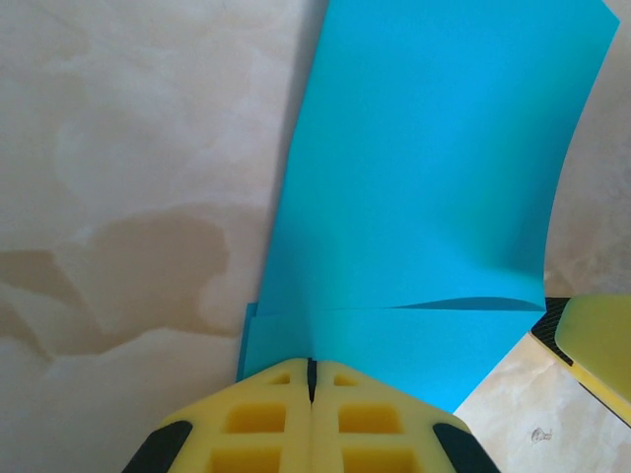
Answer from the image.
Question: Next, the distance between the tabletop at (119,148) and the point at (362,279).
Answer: 6.2cm

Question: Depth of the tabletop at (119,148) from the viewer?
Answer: 6.9cm

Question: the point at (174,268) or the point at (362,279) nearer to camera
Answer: the point at (174,268)

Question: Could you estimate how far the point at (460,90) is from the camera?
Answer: 10.3cm

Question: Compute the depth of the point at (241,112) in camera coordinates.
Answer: 7.8cm

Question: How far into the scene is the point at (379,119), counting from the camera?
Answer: 9.3cm

